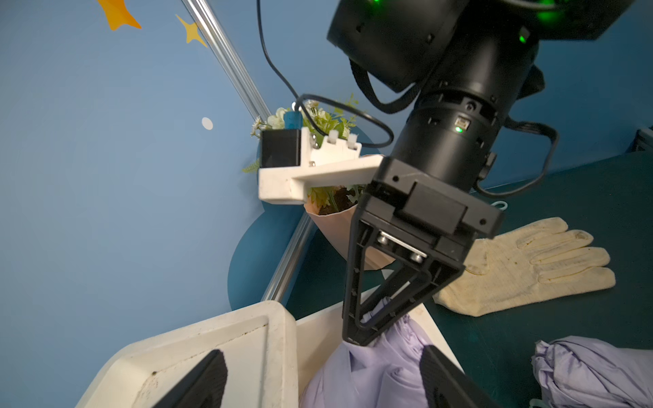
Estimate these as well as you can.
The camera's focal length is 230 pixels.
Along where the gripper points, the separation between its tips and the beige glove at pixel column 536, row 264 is 9 inches.
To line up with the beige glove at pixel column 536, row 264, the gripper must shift right.
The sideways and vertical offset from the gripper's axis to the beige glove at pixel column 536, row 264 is 13 inches to the right and 5 inches down.
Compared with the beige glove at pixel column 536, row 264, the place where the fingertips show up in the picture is lower.
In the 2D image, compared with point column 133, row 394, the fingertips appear higher.
